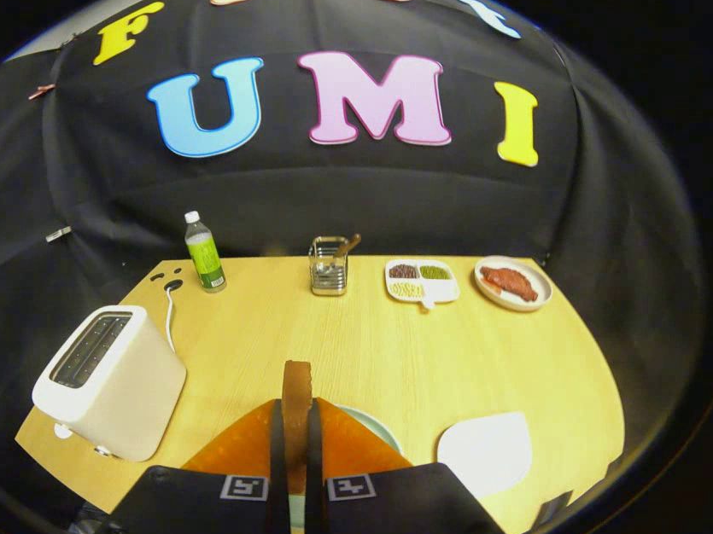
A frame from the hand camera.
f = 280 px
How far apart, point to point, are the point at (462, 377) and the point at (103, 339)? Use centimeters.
51.7 centimeters.
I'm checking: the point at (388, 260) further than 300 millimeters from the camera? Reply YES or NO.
YES.
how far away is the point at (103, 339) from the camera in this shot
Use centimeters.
22.8 centimeters.
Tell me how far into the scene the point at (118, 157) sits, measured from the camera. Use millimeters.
551 millimeters.
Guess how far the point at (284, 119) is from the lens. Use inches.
22.5 inches.
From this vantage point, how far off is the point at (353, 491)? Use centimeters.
5.7 centimeters.
